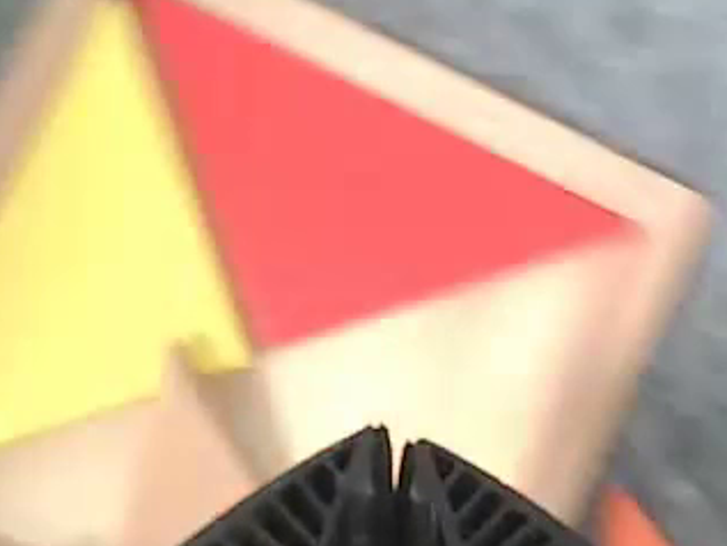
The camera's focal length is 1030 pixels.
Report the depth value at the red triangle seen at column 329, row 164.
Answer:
roughly 185 mm
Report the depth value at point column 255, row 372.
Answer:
roughly 188 mm
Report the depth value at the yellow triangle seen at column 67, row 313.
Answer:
roughly 184 mm
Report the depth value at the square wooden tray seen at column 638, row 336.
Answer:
roughly 178 mm
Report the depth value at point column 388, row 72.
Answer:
roughly 187 mm
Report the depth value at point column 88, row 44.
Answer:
roughly 193 mm
